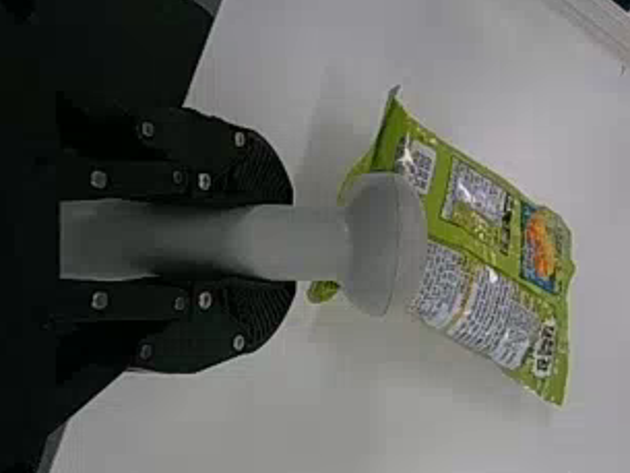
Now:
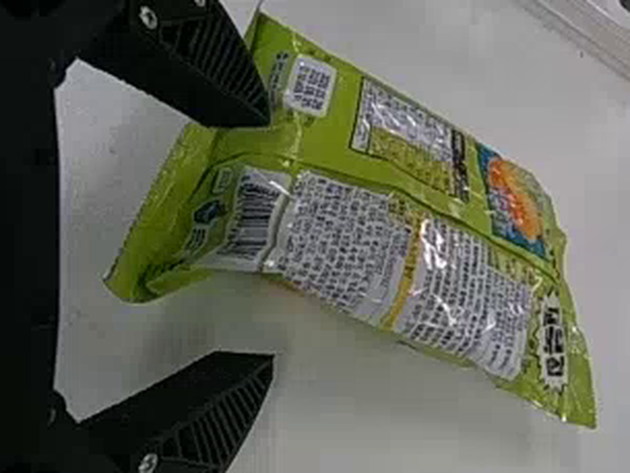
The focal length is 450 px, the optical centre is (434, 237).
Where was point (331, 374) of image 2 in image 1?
[414, 355]
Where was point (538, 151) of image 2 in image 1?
[567, 176]
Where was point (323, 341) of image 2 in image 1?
[409, 334]
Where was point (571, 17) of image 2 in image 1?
[619, 35]
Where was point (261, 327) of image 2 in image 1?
[375, 325]
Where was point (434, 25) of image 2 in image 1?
[498, 61]
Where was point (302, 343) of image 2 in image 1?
[398, 335]
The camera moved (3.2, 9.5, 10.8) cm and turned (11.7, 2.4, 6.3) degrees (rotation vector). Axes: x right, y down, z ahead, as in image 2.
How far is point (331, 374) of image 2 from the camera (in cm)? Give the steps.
In image 1: (414, 355)
Lens distortion: small
With the camera's turn undone = (414, 355) rotated by (-11.7, -2.4, -6.3) degrees = (412, 463)
Parallax in y = 463 - 374 = 89 px
Pixels from centre = 463 - 237 = 226 px
Depth = (focal length * move down - pixels from centre * move ahead) / parallax = (450 * 9.5 - 226 * 10.8) / 89 = (4275 - 2440.8) / 89 = 1834.2 / 89 = 20.6 cm
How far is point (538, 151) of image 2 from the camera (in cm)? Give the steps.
In image 1: (567, 176)
Lens distortion: small
With the camera's turn undone = (567, 176) rotated by (-11.7, -2.4, -6.3) degrees = (543, 255)
Parallax in y = 255 - 151 = 104 px
Pixels from centre = 255 - 237 = 18 px
Depth = (focal length * move down - pixels from centre * move ahead) / parallax = (450 * 9.5 - 18 * 10.8) / 104 = (4275 - 194.4) / 104 = 4080.6 / 104 = 39.2 cm
